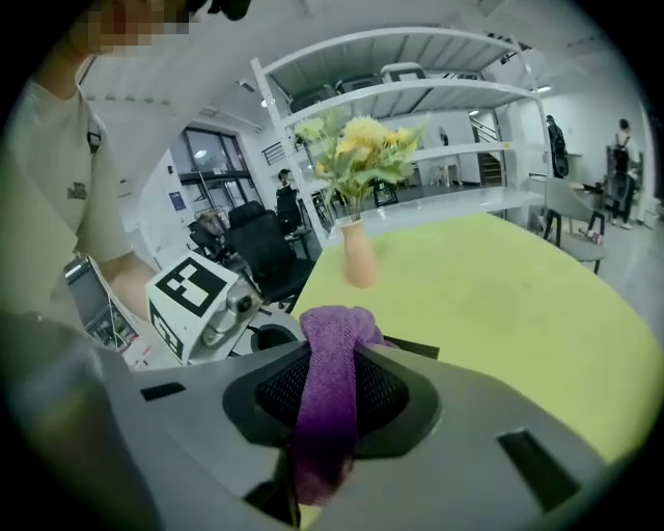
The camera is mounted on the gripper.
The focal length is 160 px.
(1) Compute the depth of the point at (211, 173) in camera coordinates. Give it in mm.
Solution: 3667 mm
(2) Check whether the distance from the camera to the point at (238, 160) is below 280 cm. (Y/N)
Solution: N
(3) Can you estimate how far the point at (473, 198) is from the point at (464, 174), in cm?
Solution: 313 cm
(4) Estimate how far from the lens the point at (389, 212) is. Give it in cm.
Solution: 126 cm
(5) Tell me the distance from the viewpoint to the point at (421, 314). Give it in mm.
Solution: 208 mm
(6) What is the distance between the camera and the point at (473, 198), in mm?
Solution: 992 mm
